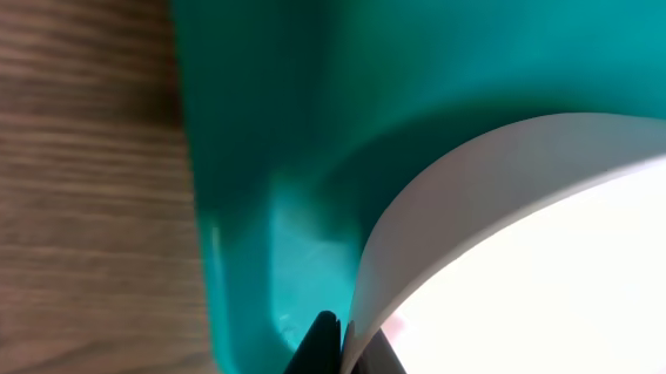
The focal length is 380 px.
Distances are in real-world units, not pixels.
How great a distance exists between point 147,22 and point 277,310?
92 mm

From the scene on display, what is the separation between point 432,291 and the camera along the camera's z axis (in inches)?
4.49

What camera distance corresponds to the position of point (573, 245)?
10.7 centimetres

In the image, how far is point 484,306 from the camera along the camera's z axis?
118 mm

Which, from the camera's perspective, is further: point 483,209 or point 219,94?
point 219,94

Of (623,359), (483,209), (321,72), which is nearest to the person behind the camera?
(483,209)

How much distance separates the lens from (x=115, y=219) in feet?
0.36

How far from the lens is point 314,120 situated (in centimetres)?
9.7

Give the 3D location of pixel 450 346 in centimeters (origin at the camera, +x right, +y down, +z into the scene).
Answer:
(3.9, 5.3, 12.4)

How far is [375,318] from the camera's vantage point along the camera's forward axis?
0.237ft

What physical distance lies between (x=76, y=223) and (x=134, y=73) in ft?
0.16

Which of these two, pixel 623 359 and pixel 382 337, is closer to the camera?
pixel 382 337

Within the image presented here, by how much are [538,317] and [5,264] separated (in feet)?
0.55

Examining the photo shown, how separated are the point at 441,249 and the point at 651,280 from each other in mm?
85

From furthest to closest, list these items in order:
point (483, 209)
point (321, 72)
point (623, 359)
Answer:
point (623, 359), point (321, 72), point (483, 209)

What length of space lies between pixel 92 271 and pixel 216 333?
0.144 ft

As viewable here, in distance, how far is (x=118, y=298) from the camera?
12.5 cm

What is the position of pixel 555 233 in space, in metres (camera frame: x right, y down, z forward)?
(0.063, 0.013, 0.105)

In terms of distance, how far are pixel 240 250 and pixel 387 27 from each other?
0.07 m

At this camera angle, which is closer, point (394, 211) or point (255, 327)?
point (394, 211)

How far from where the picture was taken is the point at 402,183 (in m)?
0.11

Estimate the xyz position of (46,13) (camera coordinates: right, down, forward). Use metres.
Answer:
(-0.062, -0.038, 0.085)

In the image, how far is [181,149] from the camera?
0.10 metres
